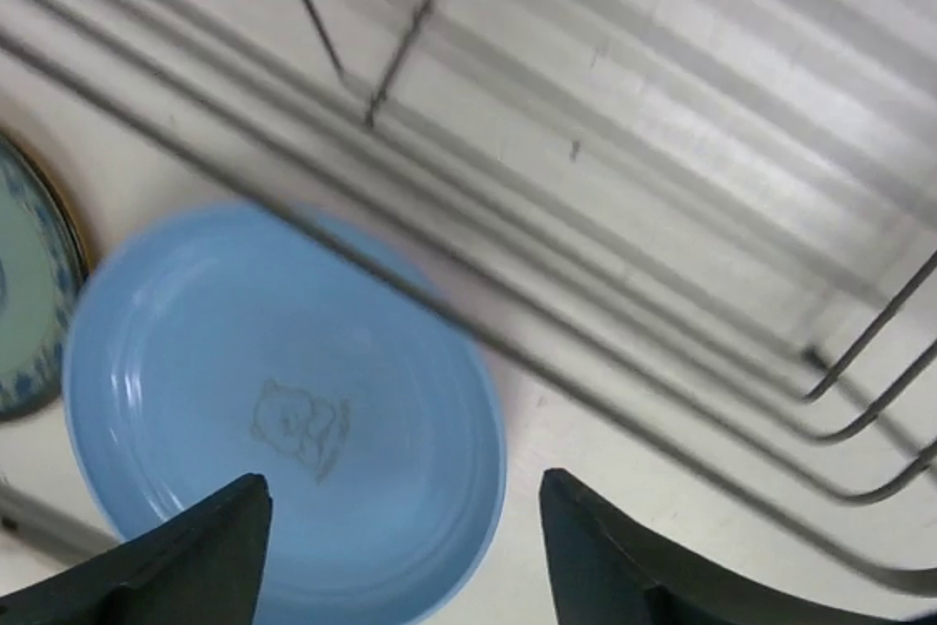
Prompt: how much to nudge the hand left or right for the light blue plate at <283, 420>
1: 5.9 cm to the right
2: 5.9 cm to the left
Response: 2

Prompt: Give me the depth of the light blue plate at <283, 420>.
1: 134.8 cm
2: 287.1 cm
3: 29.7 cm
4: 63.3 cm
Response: 3

